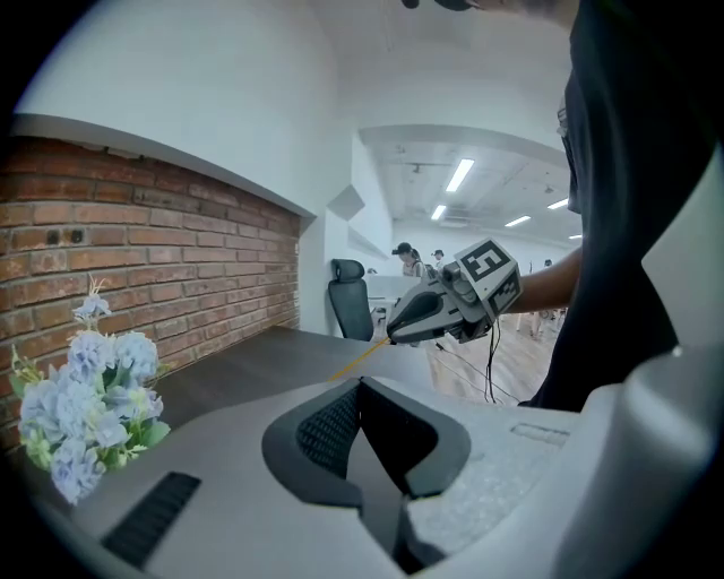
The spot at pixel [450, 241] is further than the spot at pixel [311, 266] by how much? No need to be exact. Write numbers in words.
Three hundred ninety centimetres.

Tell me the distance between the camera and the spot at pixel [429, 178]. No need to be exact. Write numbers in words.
Three hundred twenty-one centimetres.

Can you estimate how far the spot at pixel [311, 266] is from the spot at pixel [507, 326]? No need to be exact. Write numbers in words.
Four hundred thirty-eight centimetres.

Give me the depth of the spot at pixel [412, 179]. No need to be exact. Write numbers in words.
Three hundred thirty-two centimetres.

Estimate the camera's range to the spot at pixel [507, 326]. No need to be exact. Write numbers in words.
Three hundred twenty-one centimetres.

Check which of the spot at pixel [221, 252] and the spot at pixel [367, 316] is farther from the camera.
The spot at pixel [367, 316].

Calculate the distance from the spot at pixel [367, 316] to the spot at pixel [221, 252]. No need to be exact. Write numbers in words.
One hundred seven centimetres.

